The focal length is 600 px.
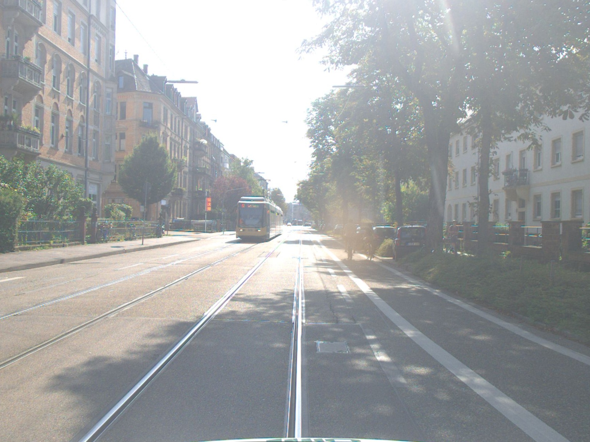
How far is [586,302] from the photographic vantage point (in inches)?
365

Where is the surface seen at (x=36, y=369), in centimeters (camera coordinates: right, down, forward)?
(-268, 147, 611)

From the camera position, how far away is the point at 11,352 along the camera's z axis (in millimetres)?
6781

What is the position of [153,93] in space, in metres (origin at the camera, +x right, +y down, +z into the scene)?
(-16.65, -14.34, 69.89)

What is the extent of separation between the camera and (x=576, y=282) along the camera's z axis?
34.8 ft

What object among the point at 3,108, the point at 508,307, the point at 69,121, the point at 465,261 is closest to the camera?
the point at 508,307

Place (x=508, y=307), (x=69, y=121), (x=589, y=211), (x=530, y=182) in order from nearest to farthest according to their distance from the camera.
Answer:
(x=508, y=307), (x=589, y=211), (x=530, y=182), (x=69, y=121)

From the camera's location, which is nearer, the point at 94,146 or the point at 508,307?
the point at 508,307

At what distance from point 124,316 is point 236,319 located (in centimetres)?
180

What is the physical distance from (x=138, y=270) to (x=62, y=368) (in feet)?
39.3

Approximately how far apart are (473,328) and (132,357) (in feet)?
17.2

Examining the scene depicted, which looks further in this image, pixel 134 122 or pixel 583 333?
pixel 134 122

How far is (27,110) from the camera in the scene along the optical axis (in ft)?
119

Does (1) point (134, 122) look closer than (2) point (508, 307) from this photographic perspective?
No

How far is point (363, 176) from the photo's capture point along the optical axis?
135 feet

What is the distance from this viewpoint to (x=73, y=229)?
29.3 metres

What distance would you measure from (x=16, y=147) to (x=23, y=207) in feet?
38.9

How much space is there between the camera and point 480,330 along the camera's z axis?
29.7ft

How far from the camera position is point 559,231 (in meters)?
21.7

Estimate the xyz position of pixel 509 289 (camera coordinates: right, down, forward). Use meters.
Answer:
(4.23, 1.29, 11.83)

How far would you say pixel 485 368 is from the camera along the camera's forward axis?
22.2 feet

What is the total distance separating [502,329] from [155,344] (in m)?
5.24

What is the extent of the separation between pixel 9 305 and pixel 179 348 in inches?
179
